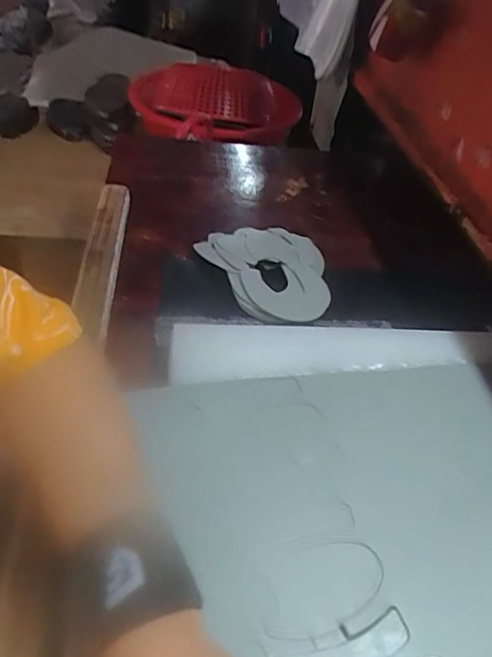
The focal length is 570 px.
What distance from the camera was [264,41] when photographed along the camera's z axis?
7.167 feet

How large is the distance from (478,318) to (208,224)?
1.212 ft

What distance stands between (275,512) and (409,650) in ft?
0.385

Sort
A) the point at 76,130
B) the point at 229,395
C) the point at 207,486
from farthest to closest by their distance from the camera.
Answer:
the point at 76,130, the point at 229,395, the point at 207,486

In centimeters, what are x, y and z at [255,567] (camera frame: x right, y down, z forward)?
(0.6, 15.1, 35.3)

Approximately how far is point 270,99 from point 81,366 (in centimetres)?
110.4

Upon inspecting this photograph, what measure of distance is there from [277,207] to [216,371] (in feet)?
1.391

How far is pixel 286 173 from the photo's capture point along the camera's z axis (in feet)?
2.987

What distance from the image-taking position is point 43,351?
0.326 metres

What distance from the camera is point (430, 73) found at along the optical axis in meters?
0.696

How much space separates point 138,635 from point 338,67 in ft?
2.955

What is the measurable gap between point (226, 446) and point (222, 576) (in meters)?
0.104

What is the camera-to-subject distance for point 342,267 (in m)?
0.747

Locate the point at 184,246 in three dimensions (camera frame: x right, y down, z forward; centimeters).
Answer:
(-7.6, -10.2, 71.2)

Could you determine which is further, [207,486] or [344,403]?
[344,403]

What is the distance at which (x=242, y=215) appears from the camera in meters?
0.821

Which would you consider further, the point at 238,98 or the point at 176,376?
the point at 238,98

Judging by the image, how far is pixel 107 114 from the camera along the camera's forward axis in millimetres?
1322

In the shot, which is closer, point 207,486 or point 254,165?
point 207,486

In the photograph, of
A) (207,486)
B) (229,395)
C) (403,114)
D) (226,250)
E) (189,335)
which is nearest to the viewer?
(207,486)

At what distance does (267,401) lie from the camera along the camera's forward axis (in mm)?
468

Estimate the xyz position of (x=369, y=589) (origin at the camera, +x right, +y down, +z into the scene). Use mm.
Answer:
(77, 164, 348)

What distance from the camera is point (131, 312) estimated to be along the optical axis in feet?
2.044
